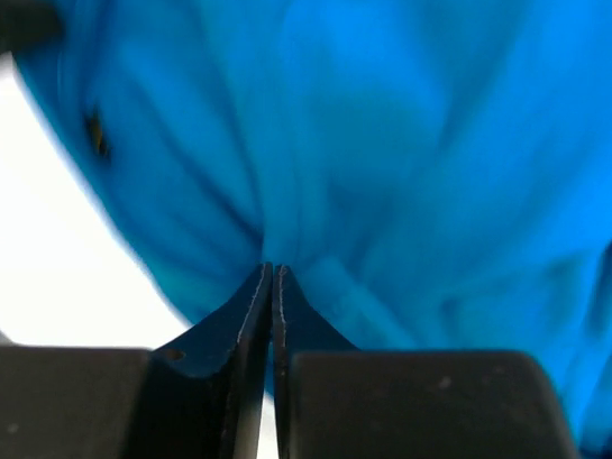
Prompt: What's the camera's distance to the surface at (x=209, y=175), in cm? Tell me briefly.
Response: From where the picture was taken, the surface at (x=209, y=175) is about 15.3 cm away.

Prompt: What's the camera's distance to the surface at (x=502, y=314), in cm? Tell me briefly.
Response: From where the picture was taken, the surface at (x=502, y=314) is about 13.3 cm away.

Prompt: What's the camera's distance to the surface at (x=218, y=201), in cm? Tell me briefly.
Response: From where the picture was taken, the surface at (x=218, y=201) is about 15.7 cm away.

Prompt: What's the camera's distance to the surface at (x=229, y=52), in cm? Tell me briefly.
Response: From where the picture was taken, the surface at (x=229, y=52) is about 13.9 cm away.

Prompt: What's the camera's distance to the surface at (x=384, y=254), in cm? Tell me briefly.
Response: From where the picture was taken, the surface at (x=384, y=254) is about 14.1 cm away.

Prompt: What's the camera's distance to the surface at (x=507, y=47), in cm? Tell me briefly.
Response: From where the picture was taken, the surface at (x=507, y=47) is about 11.9 cm away.

